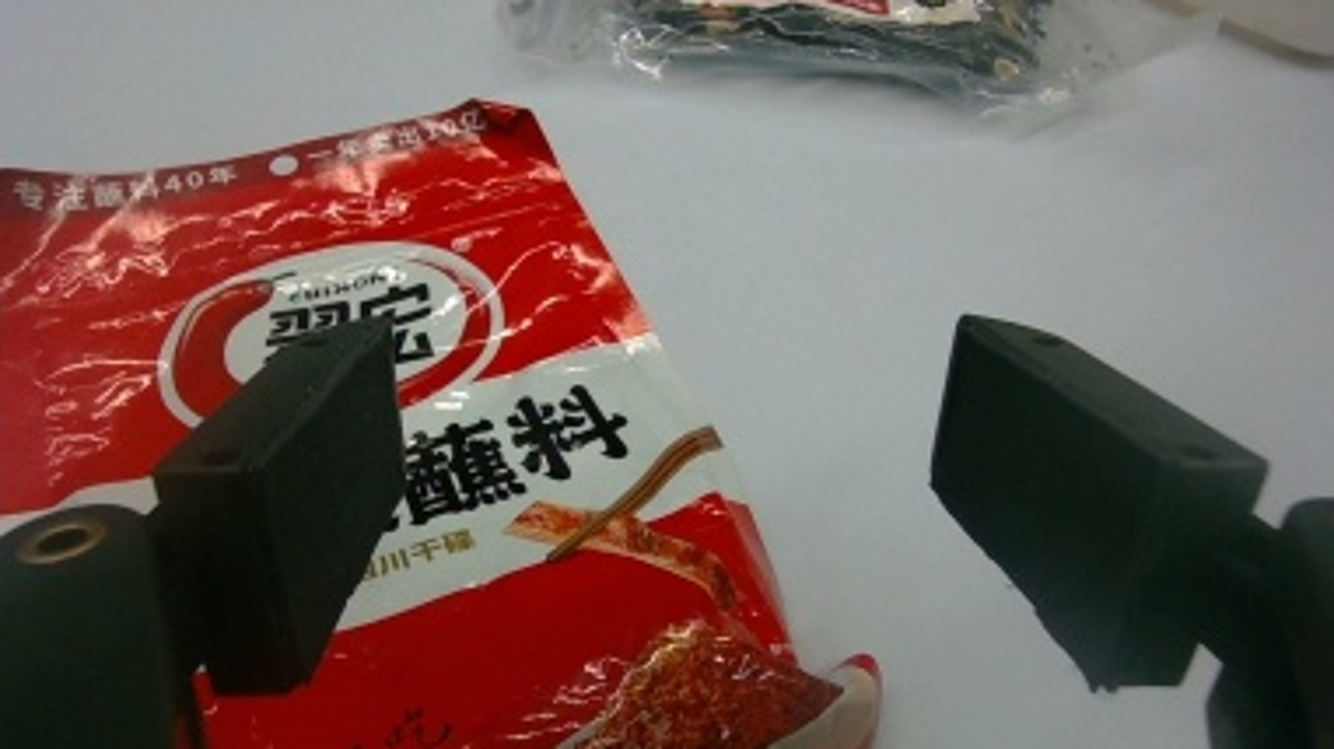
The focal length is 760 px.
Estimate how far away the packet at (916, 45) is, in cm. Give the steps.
Physical size ≈ 28.2 cm
Edges: (516, 45), (1174, 45)
Size in the image = 1174 - 516 = 658 px
Depth = focal length · physical size / size in the image = 760 · 28.2 / 658 = 32.6 cm
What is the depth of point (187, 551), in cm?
7.2
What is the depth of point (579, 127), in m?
0.281
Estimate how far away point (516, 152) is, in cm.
23.9
